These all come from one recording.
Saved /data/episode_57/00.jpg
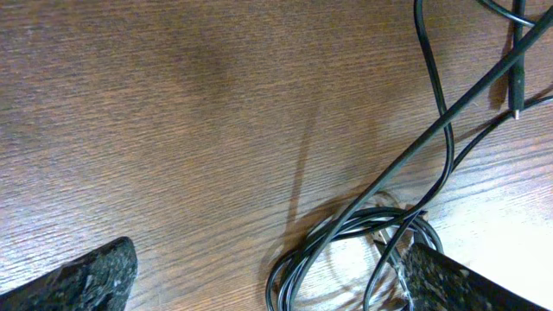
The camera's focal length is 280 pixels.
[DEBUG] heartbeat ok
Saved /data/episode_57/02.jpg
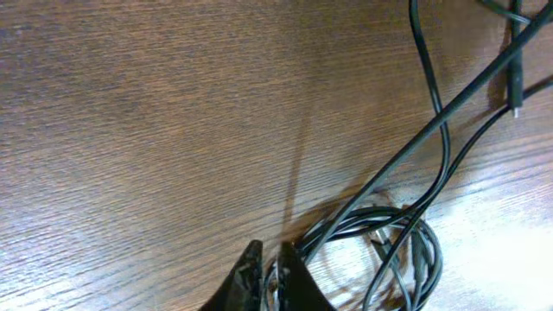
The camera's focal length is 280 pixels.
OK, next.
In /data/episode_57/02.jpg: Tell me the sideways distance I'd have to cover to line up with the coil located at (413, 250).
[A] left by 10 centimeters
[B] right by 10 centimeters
B
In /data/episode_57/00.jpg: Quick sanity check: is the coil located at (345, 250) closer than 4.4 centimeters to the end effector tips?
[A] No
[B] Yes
A
